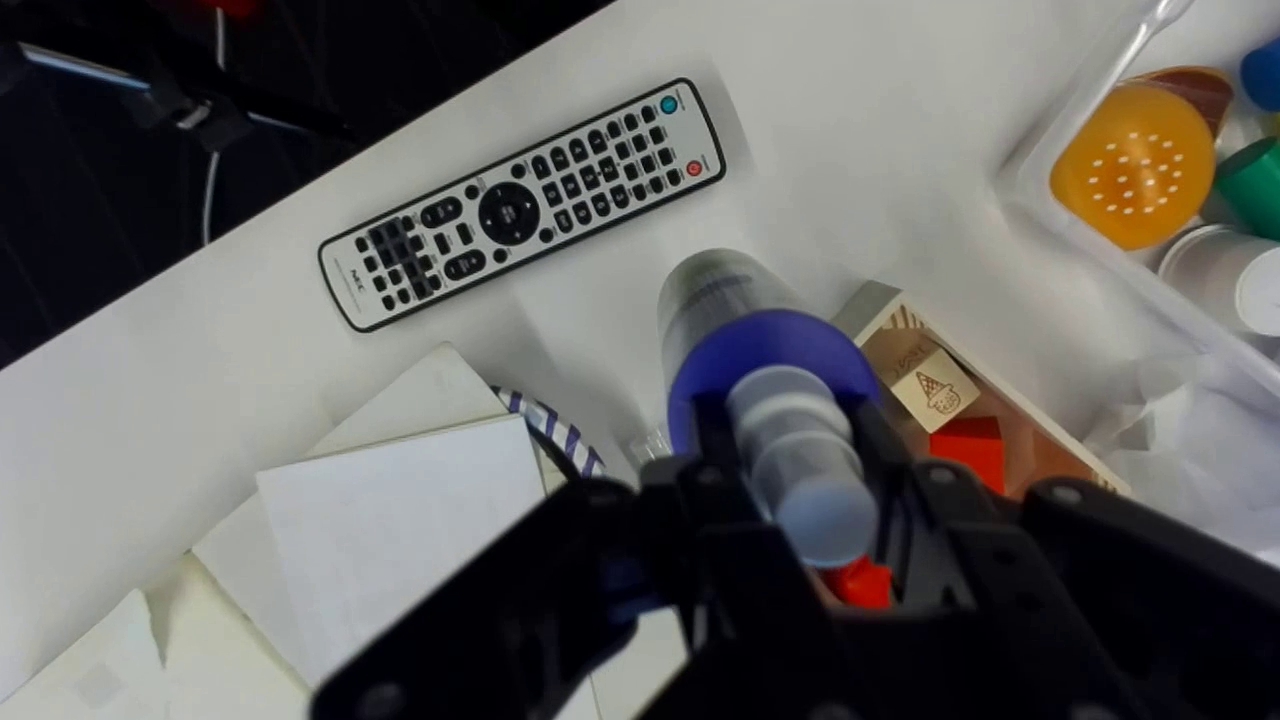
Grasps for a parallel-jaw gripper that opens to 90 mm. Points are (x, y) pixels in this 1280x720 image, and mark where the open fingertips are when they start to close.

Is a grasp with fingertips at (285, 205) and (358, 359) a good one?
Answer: No

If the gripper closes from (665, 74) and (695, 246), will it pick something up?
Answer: No

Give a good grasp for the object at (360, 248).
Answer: [[491, 144], [551, 278]]

